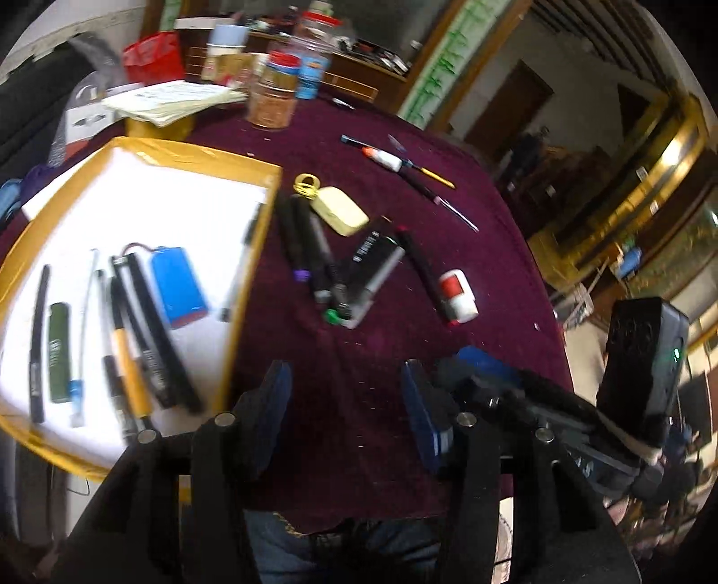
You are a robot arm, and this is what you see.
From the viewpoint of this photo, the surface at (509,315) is 37 centimetres away.
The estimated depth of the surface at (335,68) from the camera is 94 centimetres.
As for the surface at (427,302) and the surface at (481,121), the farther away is the surface at (481,121).
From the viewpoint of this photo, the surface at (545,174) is 253 centimetres away.
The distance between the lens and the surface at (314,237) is 28 centimetres.
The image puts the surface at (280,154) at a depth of 36 centimetres.
